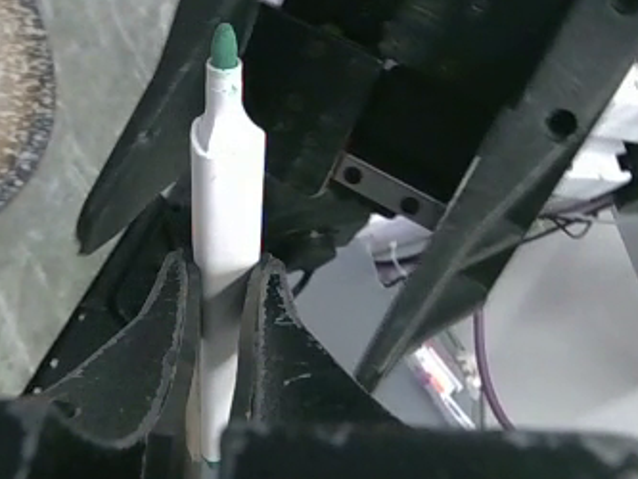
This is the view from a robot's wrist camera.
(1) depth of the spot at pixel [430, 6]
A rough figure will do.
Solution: 0.20m
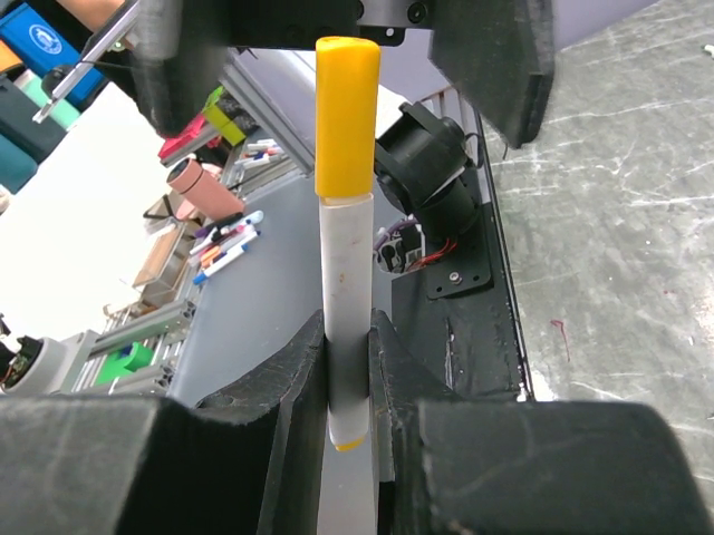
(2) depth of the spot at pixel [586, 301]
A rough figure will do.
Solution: 0.37m
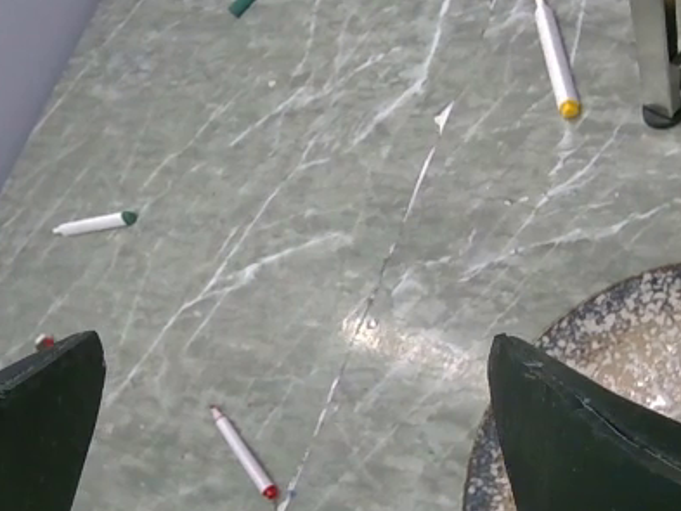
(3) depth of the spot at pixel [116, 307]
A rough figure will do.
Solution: 0.60m
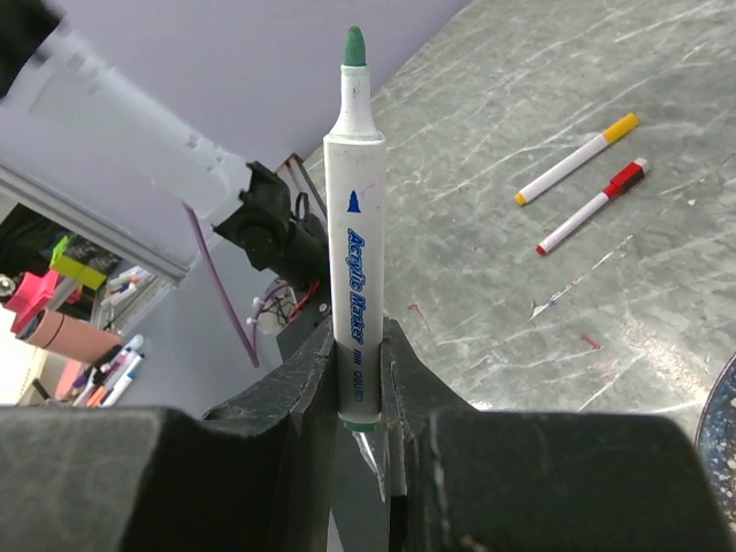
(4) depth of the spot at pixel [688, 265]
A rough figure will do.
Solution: 0.32m
